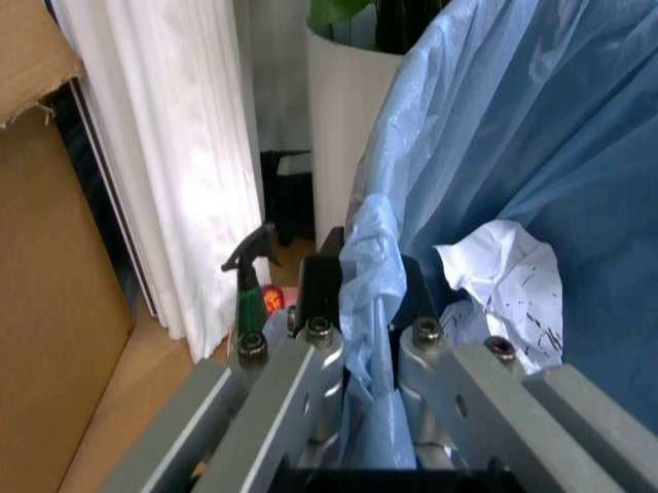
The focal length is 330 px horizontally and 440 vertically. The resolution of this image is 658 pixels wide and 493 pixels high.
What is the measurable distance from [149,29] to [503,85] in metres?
0.43

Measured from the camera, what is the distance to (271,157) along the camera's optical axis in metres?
0.93

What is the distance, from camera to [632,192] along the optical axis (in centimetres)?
18.1

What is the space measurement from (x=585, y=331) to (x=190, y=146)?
0.49 m

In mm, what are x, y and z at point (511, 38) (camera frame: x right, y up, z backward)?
(82, 69, -147)

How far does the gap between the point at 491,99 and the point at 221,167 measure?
451 millimetres

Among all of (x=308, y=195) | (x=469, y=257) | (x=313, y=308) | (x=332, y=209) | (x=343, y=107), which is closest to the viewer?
(x=313, y=308)

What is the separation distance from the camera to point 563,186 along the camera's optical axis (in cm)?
19.5

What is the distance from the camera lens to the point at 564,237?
0.21m

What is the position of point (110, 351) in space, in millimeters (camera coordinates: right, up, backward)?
(-396, -143, -608)

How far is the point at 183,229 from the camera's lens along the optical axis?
0.53 metres

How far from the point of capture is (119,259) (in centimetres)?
63.8

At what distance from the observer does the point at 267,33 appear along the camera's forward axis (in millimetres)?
838

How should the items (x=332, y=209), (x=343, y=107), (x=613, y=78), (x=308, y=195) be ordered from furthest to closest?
(x=308, y=195)
(x=332, y=209)
(x=343, y=107)
(x=613, y=78)

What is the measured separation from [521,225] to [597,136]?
2.20 inches

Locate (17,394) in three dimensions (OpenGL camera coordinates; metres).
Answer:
(-0.403, -0.144, -0.435)

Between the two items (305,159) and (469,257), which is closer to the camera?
(469,257)

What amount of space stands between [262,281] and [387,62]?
385 millimetres

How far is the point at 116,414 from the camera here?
57.3cm

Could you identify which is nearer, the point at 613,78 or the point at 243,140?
the point at 613,78

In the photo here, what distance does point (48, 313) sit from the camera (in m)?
0.48

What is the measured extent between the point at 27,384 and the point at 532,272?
59.7 centimetres

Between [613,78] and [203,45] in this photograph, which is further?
[203,45]
